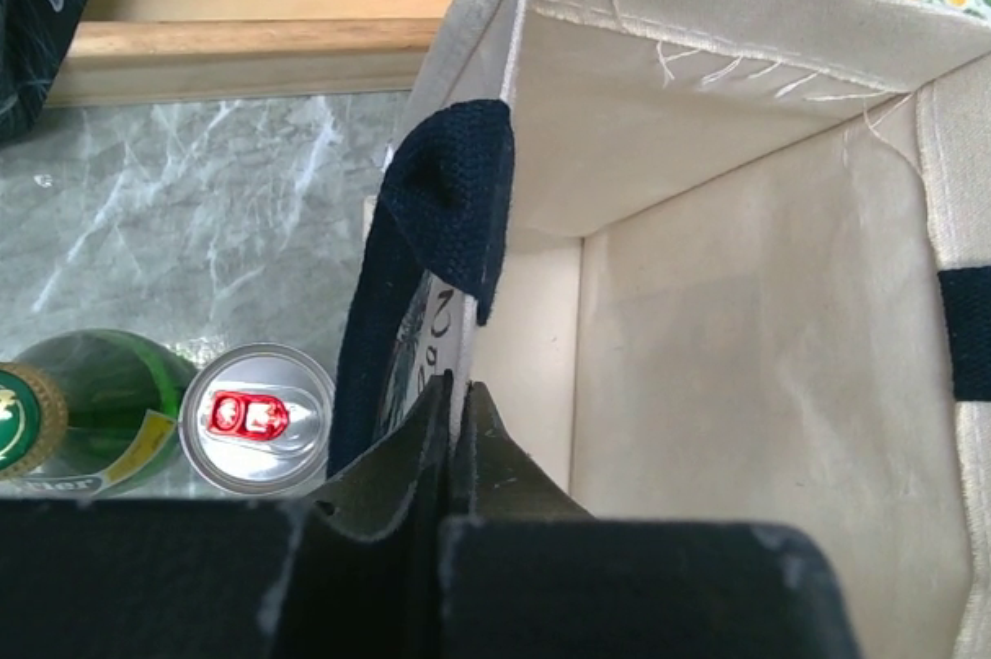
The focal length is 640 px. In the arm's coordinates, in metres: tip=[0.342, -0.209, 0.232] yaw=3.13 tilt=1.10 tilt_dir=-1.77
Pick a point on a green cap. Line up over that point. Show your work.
Green cap: at (17, 406)
Where the gripper would land: (343, 417)
Gap right in the image ≈ -0.098 m
Gap up in the image ≈ -0.005 m
Image right, in the arm's axes = (cos(yaw), sin(yaw)) = (cos(3.13), sin(3.13)) = (-1.000, 0.012)
Image up, in the arm's axes = (-sin(yaw), cos(yaw)) = (-0.012, -1.000)
Move = gap right × image right + gap up × image up = -0.098 × (-1.000, 0.012) + (-0.005) × (-0.012, -1.000) = (0.098, 0.004) m
New position = tip + move = (0.342, -0.209) + (0.098, 0.004) = (0.440, -0.205) m
Distance to move = √(0.098² + 0.004²) = 0.098 m
Lined up before the move (within 0.02 m)? 0.098 ≥ 0.02, so no
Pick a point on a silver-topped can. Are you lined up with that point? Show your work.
Silver-topped can: at (255, 406)
Where the gripper would land: (343, 417)
Gap right in the image ≈ -0.046 m
Gap up in the image ≈ -0.002 m
Image right, in the arm's axes = (cos(yaw), sin(yaw)) = (cos(3.13), sin(3.13)) = (-1.000, 0.012)
Image up, in the arm's axes = (-sin(yaw), cos(yaw)) = (-0.012, -1.000)
Move = gap right × image right + gap up × image up = -0.046 × (-1.000, 0.012) + (-0.002) × (-0.012, -1.000) = (0.046, 0.001) m
New position = tip + move = (0.342, -0.209) + (0.046, 0.001) = (0.388, -0.208) m
Distance to move = √(0.046² + 0.001²) = 0.046 m
Lined up (within 0.02 m)? 0.046 ≥ 0.02, so no
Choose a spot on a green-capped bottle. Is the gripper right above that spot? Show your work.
Green-capped bottle: at (74, 418)
Where the gripper would land: (343, 417)
Gap right in the image ≈ -0.092 m
Gap up in the image ≈ -0.007 m
Image right, in the arm's axes = (cos(yaw), sin(yaw)) = (cos(3.13), sin(3.13)) = (-1.000, 0.012)
Image up, in the arm's axes = (-sin(yaw), cos(yaw)) = (-0.012, -1.000)
Move = gap right × image right + gap up × image up = -0.092 × (-1.000, 0.012) + (-0.007) × (-0.012, -1.000) = (0.092, 0.006) m
New position = tip + move = (0.342, -0.209) + (0.092, 0.006) = (0.434, -0.203) m
Distance to move = √(0.092² + 0.006²) = 0.092 m
Lined up (within 0.02 m)? 0.092 ≥ 0.02, so no
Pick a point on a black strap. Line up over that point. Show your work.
Black strap: at (977, 292)
Where the gripper would land: (343, 417)
Gap right in the image ≈ 0.147 m
Gap up in the image ≈ 0.032 m
Image right, in the arm's axes = (cos(yaw), sin(yaw)) = (cos(3.13), sin(3.13)) = (-1.000, 0.012)
Image up, in the arm's axes = (-sin(yaw), cos(yaw)) = (-0.012, -1.000)
Move = gap right × image right + gap up × image up = 0.147 × (-1.000, 0.012) + 0.032 × (-0.012, -1.000) = (-0.147, -0.030) m
New position = tip + move = (0.342, -0.209) + (-0.147, -0.030) = (0.195, -0.239) m
Distance to move = √((-0.147)² + (-0.030)²) = 0.150 m
Lined up before the move (within 0.02 m)? 0.150 ≥ 0.02, so no
